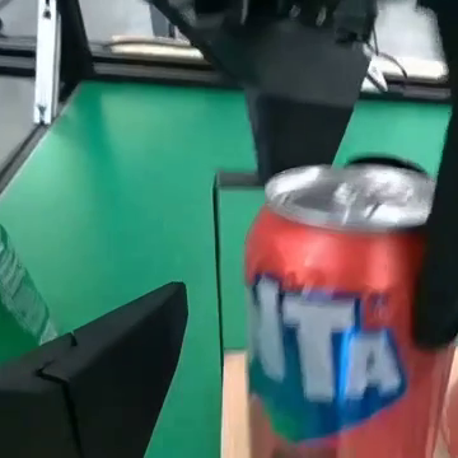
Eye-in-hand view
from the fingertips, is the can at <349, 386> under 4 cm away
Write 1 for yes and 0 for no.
1

